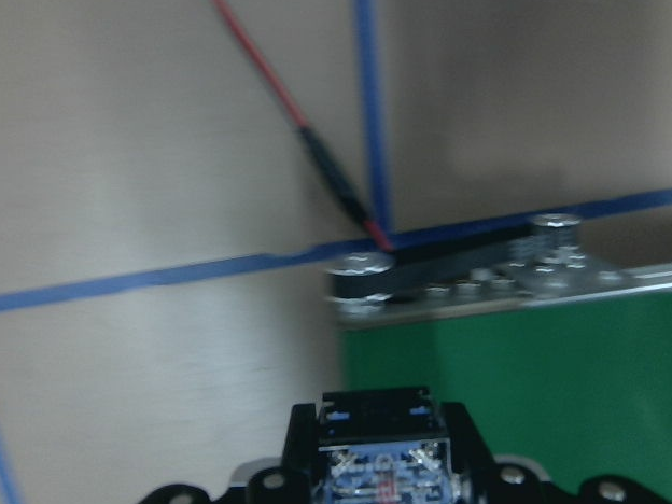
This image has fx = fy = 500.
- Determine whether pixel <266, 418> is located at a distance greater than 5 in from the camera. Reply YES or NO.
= YES.
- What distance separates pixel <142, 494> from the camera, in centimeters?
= 31
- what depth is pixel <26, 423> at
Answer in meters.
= 0.29
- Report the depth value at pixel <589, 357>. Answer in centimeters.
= 22
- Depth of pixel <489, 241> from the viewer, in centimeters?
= 23
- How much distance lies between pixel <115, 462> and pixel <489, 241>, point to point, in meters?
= 0.26
